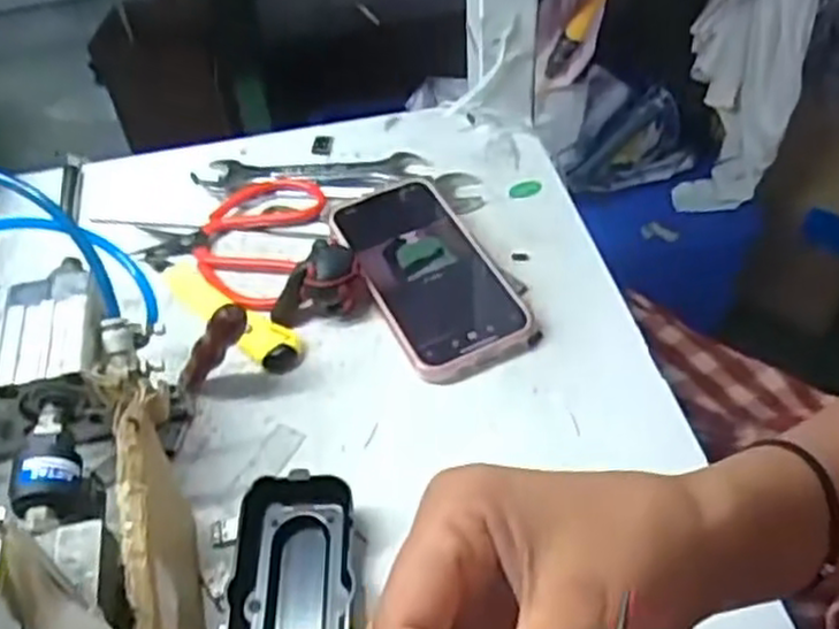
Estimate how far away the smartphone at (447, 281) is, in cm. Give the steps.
Edges: (380, 190), (488, 368)
Real size parallel to the image plane ≈ 12.9 cm
Size in the image = √((488 − 380)² + (368 − 190)²) = 208 px
Focal length ≈ 820 px
Depth = focal length × real size ÷ size in the image = 820 × 12.9 ÷ 208 = 50.9 cm
